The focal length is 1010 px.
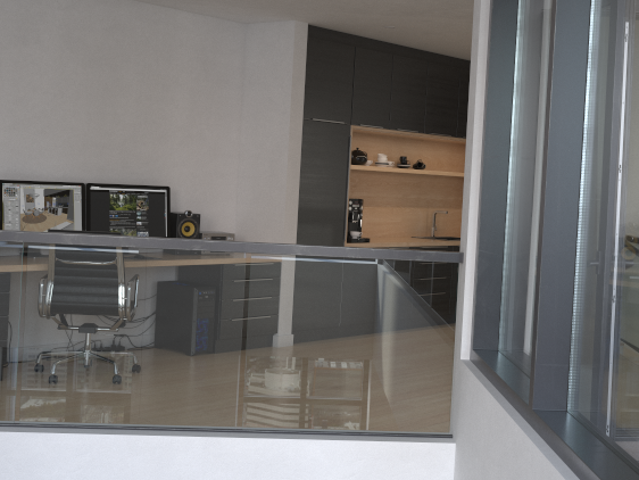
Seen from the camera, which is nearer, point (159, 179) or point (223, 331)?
point (223, 331)

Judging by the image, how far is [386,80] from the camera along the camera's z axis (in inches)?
361

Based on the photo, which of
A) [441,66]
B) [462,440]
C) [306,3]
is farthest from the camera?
[441,66]

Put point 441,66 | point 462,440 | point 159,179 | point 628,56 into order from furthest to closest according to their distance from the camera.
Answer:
point 441,66 > point 159,179 > point 462,440 > point 628,56

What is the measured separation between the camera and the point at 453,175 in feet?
34.8

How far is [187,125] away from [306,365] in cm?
395

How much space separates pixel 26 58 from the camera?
729cm

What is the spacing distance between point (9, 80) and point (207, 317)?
10.6 feet

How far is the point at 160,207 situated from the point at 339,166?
1.66m

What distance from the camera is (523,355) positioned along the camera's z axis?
4.18 m

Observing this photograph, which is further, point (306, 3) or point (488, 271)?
point (306, 3)

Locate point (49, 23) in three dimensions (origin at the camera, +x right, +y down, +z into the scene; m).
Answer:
(-1.92, -1.55, 7.39)

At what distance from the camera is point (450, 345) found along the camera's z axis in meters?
4.86

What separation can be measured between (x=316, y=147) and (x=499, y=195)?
408 cm

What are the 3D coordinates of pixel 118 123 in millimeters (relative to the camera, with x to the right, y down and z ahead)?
(-1527, -896, 7882)

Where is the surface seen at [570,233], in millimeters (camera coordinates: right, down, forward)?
(868, -21, 3433)

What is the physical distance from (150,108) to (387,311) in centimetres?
388

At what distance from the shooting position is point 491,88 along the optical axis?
4620 millimetres

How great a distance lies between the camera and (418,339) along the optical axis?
485 cm

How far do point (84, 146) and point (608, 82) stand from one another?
5.27 meters

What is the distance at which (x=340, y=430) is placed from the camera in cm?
487

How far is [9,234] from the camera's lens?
4.76m

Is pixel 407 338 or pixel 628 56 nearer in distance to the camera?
pixel 628 56
